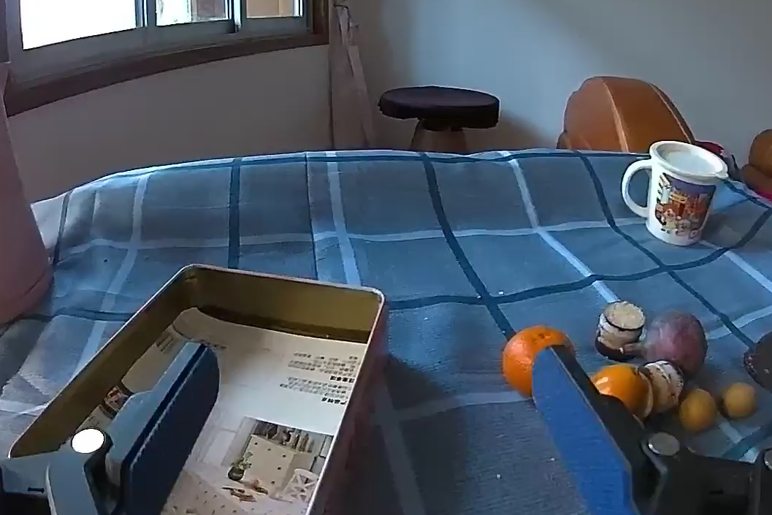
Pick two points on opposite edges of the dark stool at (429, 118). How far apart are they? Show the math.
Physical size ≈ 55.8 cm
Endpoints: (385, 115), (496, 123)
Apparent size = √((496 − 385)² + (123 − 115)²) = 111 px
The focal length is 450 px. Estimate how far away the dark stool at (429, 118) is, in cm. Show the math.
Distance from the camera = focal length × physical size ÷ apparent size = 450 × 55.8 ÷ 111 = 226.2 cm
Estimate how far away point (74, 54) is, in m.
1.039
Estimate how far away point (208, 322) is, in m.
0.316
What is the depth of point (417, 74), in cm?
263.1
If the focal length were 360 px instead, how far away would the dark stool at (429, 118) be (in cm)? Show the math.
Distance from the camera = focal length × physical size ÷ apparent size = 360 × 55.8 ÷ 111 = 181.0 cm
